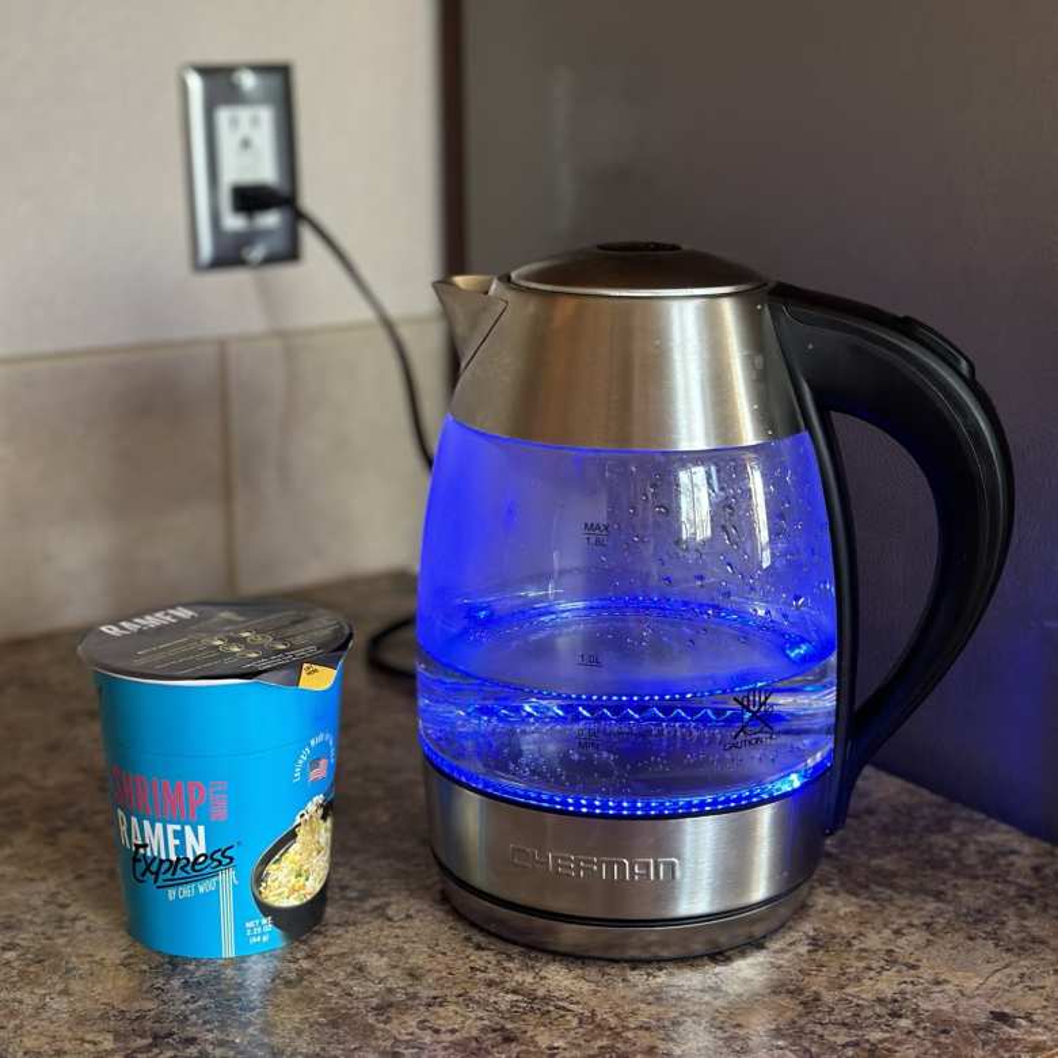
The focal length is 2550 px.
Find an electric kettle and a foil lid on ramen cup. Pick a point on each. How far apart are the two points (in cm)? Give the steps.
Electric kettle: at (673, 590), depth ≈ 90.0 cm
Foil lid on ramen cup: at (219, 642), depth ≈ 90.3 cm
Difference across the image ≈ 16.2 cm
Depth difference = 90.3 − 90.0 = 0.3 cm
Straight-line distance = √(difference across the image² + depth difference²) = √(16.2² + 0.3²) = 16.2 cm
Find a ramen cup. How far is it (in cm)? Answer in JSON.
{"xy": [220, 768], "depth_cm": 88.2}
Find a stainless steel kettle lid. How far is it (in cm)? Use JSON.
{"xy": [638, 273], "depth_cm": 87.4}
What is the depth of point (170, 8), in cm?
118.7
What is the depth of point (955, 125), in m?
0.975
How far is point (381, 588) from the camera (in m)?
1.314
